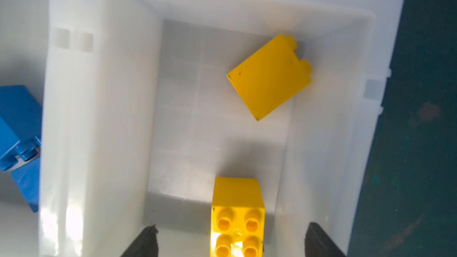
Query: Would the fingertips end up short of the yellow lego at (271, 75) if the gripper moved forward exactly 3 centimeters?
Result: Yes
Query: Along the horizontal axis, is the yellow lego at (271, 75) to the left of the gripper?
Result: No
